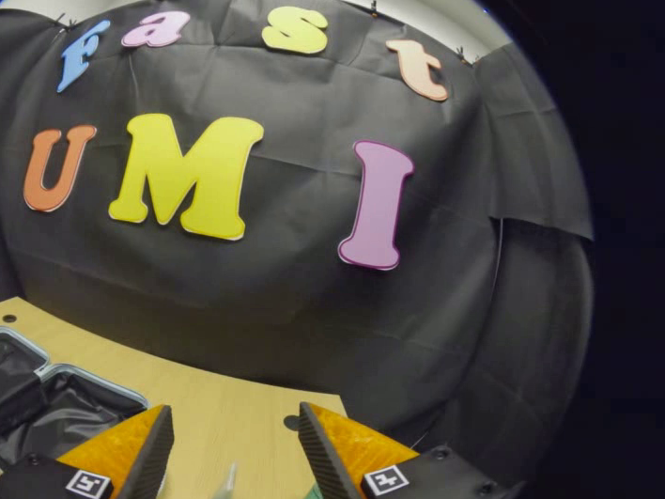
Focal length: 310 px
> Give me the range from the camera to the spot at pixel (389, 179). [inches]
31.0
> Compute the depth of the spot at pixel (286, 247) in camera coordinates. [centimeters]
75.2
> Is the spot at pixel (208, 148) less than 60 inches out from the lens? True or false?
True
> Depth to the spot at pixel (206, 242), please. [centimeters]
73.2
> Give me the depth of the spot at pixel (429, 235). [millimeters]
821
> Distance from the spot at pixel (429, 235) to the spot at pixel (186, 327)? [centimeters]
71.9
